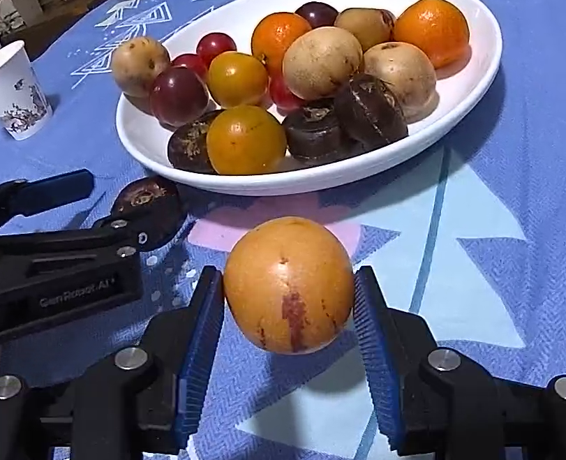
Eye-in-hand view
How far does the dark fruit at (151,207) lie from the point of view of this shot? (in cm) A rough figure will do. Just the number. 21
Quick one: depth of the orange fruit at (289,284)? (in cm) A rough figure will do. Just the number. 11
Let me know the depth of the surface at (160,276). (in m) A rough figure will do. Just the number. 0.21
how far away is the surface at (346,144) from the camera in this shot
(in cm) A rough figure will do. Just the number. 20
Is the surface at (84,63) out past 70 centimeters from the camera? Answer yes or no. no
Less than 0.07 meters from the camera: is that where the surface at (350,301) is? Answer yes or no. no
